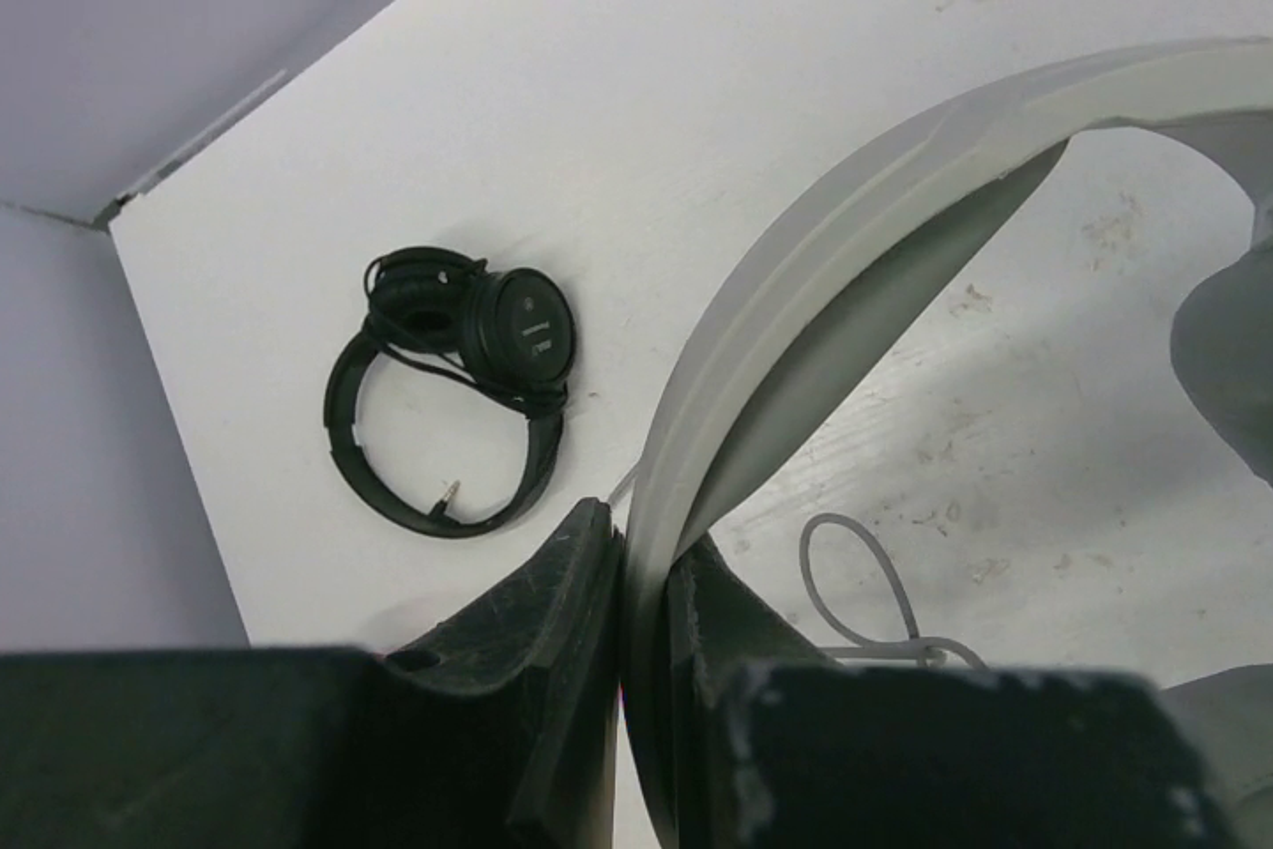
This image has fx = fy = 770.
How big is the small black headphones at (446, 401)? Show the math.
Real size ≈ 16.9 cm
Edge pixels: (417, 531), (478, 260)
Size in pixels = √((478 − 417)² + (531 − 260)²) = 278 px
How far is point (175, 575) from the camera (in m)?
0.540
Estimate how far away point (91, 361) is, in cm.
55.3
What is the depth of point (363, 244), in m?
0.504
